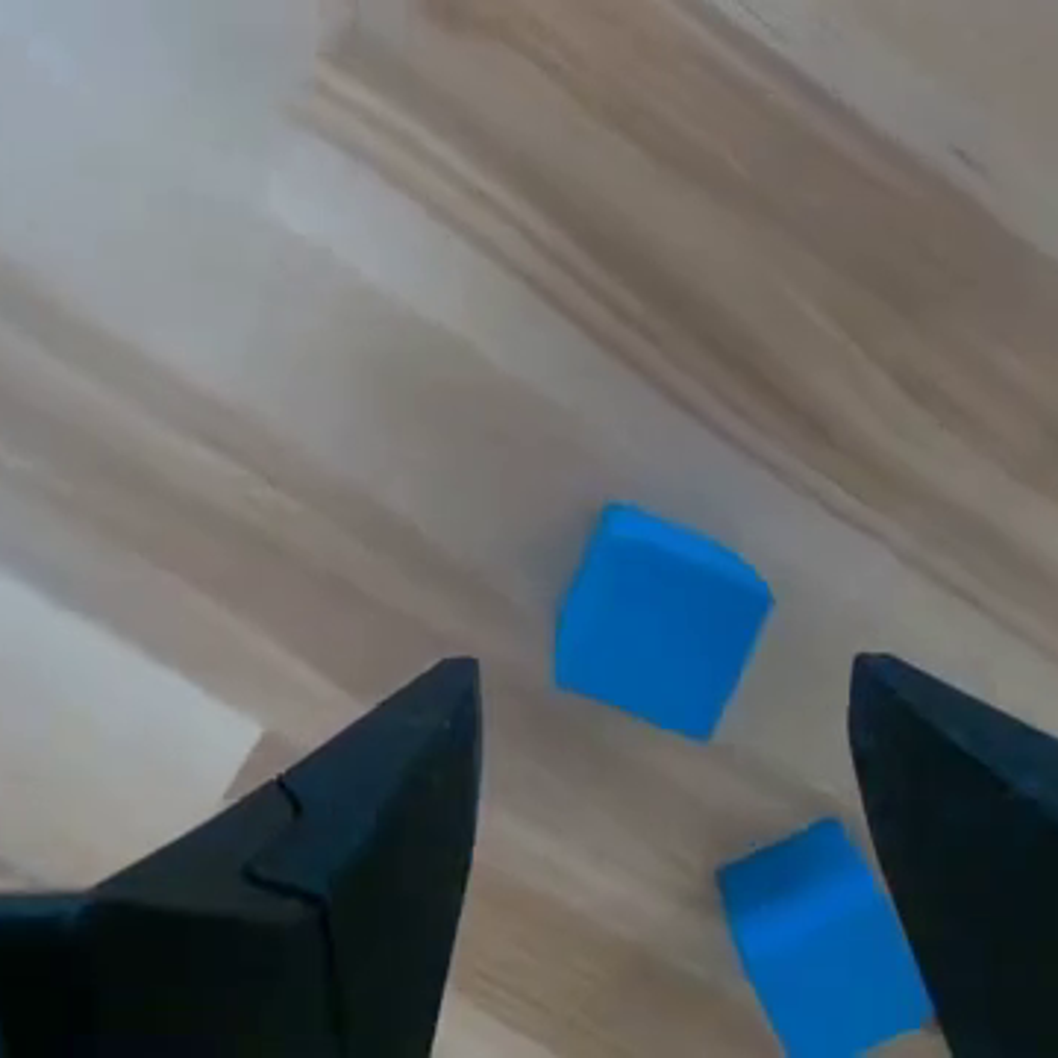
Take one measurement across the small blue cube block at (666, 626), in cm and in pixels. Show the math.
Physical size ≈ 3.4 cm
Edges: (573, 585), (745, 661)
Apparent size = √((745 − 573)² + (661 − 585)²) = 188 px
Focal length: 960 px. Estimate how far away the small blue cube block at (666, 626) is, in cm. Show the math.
Depth = focal length × physical size / apparent size = 960 × 3.4 / 188 = 17.4 cm
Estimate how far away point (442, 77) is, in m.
0.173
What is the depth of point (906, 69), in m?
0.177
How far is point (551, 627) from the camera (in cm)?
19.4
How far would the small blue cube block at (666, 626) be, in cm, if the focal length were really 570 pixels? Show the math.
Depth = focal length × physical size / apparent size = 570 × 3.4 / 188 = 10.3 cm
